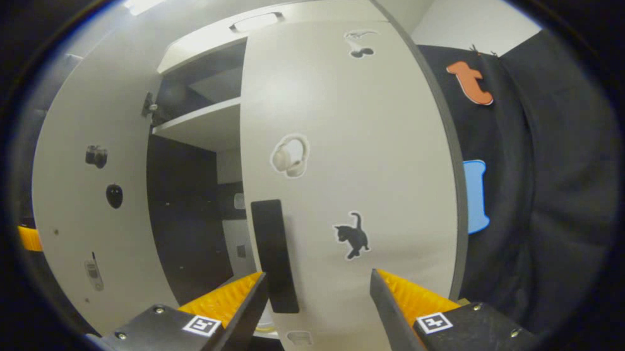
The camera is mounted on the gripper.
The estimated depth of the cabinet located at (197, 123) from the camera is 0.336 m.
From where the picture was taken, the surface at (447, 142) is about 0.205 m away.
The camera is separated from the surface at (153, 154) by 0.310 m.
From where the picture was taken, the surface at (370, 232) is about 0.202 m away.
